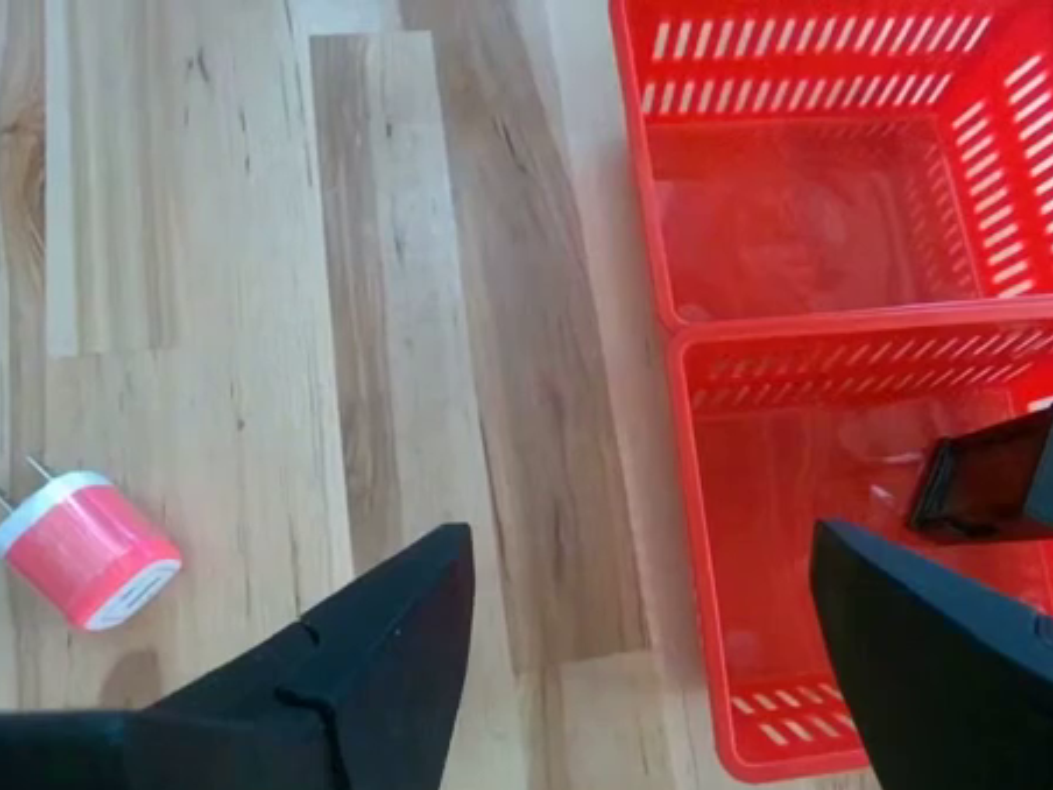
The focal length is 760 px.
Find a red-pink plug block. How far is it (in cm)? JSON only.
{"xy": [75, 539], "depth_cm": 19.9}
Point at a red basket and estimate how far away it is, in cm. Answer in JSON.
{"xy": [874, 161], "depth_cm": 28.9}
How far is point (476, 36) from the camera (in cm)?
28.3
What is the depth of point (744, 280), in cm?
27.1
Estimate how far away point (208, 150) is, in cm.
26.0
